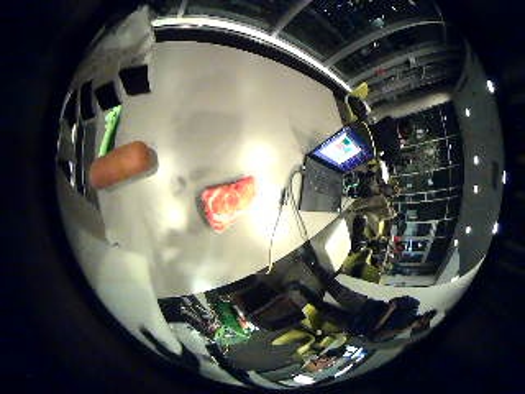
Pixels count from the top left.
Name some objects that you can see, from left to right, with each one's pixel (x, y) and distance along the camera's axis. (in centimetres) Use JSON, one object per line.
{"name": "black laptop", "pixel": [327, 166], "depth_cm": 64.8}
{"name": "yellow chair", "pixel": [361, 91], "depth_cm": 162.0}
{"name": "yellow chair", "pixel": [363, 256], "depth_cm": 170.7}
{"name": "yellow chair", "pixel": [374, 230], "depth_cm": 219.1}

